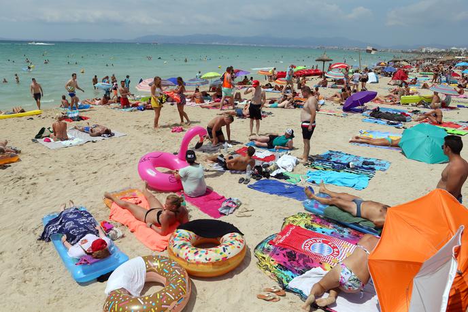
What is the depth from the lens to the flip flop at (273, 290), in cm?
350.8
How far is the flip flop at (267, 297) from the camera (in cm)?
341.8
